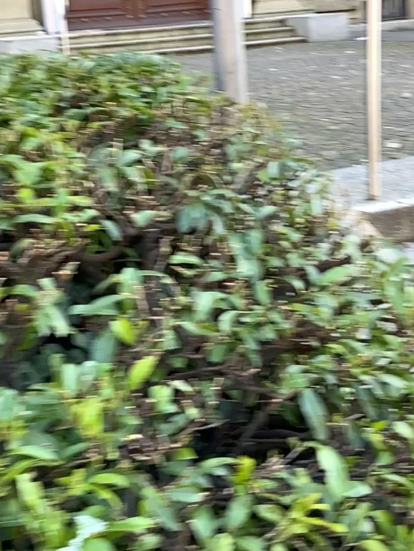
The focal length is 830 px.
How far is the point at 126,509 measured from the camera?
1.24 m

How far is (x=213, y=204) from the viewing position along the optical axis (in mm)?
1821

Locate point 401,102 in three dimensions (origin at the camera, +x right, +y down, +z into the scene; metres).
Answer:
(1.13, -1.00, 4.77)

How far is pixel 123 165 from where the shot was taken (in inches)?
73.8

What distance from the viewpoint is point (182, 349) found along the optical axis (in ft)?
4.90

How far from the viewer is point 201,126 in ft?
6.78

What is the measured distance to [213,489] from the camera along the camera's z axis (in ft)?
4.14

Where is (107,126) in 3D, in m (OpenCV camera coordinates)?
(-0.25, -0.37, 2.05)

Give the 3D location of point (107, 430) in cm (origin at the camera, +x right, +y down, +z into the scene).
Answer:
(-16, 24, 132)

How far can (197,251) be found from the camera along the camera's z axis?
5.96ft

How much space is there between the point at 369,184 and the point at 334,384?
1.76 meters

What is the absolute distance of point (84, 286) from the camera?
1590 mm

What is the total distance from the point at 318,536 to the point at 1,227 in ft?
2.77

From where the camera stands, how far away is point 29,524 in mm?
1200
